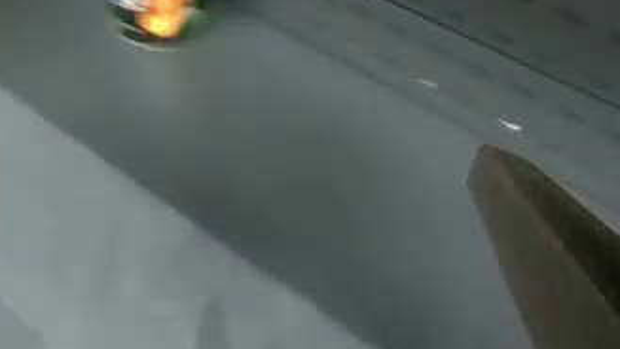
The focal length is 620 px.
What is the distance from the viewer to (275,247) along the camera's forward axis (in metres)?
0.35

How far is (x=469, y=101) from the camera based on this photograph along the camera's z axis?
39.4cm

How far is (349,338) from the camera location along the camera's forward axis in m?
0.33

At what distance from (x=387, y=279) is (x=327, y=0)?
0.18 meters

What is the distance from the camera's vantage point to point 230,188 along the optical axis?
0.37 meters

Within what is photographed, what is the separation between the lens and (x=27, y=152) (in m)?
0.36

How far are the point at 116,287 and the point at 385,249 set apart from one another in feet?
0.49

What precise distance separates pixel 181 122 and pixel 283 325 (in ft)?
0.48

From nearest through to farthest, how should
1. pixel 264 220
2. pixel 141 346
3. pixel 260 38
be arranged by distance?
pixel 141 346
pixel 264 220
pixel 260 38

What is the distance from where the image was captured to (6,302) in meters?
0.30

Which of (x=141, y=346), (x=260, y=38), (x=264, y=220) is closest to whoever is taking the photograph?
(x=141, y=346)

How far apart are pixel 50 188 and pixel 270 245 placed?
134 millimetres

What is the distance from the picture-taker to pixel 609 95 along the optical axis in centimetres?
34.3

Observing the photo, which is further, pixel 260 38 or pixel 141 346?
pixel 260 38

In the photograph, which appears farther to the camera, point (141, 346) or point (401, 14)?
point (401, 14)

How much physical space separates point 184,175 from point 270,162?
2.09 inches

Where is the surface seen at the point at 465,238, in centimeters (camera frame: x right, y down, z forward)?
(8.4, 3.6, 37.1)

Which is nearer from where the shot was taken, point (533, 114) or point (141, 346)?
point (141, 346)

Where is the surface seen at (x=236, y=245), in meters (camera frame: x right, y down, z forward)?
(-0.042, 0.040, 0.347)

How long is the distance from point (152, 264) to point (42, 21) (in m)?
0.21

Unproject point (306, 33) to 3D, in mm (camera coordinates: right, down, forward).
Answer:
(-5, -97, 433)

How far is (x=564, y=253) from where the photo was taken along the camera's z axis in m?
0.10

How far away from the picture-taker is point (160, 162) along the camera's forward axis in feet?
1.22
